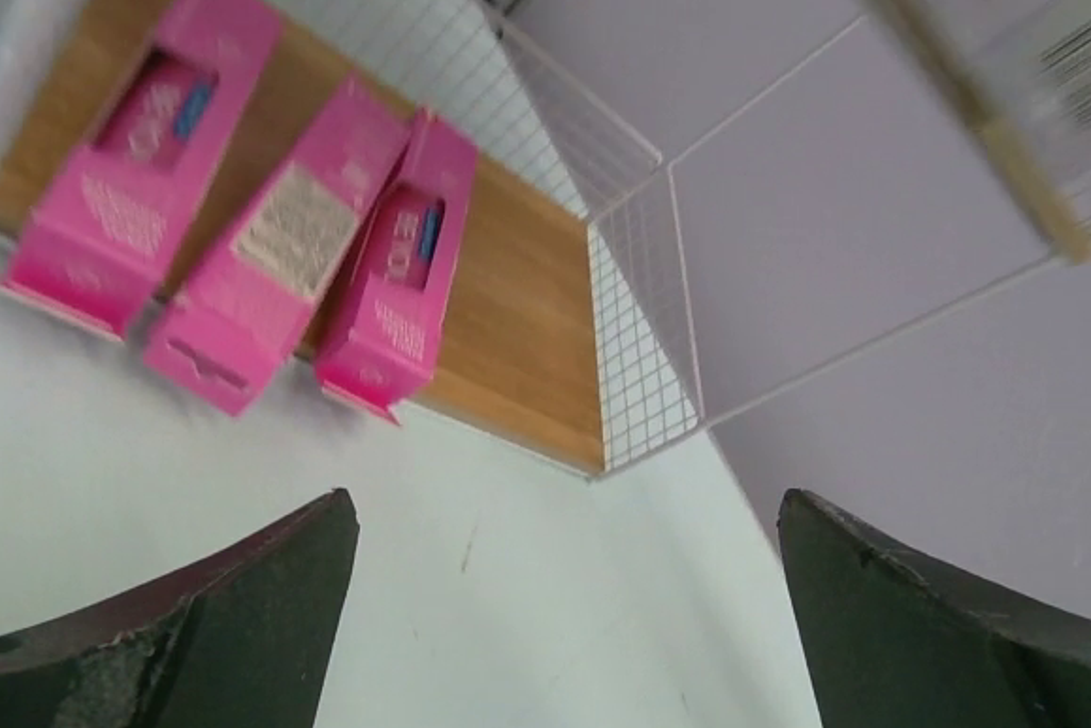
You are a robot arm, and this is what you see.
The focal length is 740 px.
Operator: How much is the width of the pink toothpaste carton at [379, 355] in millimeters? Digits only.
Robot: 42
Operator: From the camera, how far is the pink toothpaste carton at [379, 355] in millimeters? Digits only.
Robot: 287
